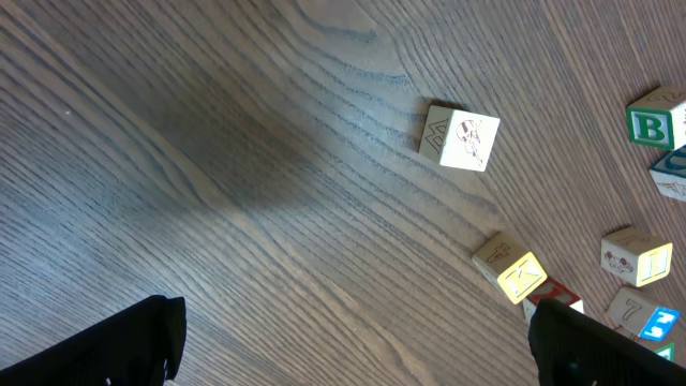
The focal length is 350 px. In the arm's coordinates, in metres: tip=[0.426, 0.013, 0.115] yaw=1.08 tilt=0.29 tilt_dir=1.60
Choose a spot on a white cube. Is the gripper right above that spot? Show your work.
White cube: pixel (458, 137)
Where the gripper would land: (291, 189)
Offset right in the image ≈ 0.085 m
Offset up in the image ≈ 0.033 m
Image right, in the arm's axes = (cos(yaw), sin(yaw)) = (cos(1.08), sin(1.08)) = (0.471, 0.882)
Image up, in the arm's axes = (-sin(yaw), cos(yaw)) = (-0.882, 0.471)
Move = offset right × image right + offset up × image up = 0.085 × (0.471, 0.882) + 0.033 × (-0.882, 0.471) = (0.011, 0.091) m
New position = tip + move = (0.426, 0.013) + (0.011, 0.091) = (0.437, 0.104) m
Distance to move = √(0.011² + 0.091²) = 0.092 m
Lined up (within 0.02 m)? 0.092 ≥ 0.02, so no
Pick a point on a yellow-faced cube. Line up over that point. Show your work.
Yellow-faced cube: pixel (506, 262)
Where the gripper would land: (291, 189)
Offset right in the image ≈ 0.135 m
Offset up in the image ≈ -0.050 m
Image right, in the arm's axes = (cos(yaw), sin(yaw)) = (cos(1.08), sin(1.08)) = (0.471, 0.882)
Image up, in the arm's axes = (-sin(yaw), cos(yaw)) = (-0.882, 0.471)
Move = offset right × image right + offset up × image up = 0.135 × (0.471, 0.882) + (-0.050) × (-0.882, 0.471) = (0.108, 0.096) m
New position = tip + move = (0.426, 0.013) + (0.108, 0.096) = (0.534, 0.109) m
Distance to move = √(0.108² + 0.096²) = 0.144 m
Lined up to begin with (within 0.02 m)? 0.144 ≥ 0.02, so no
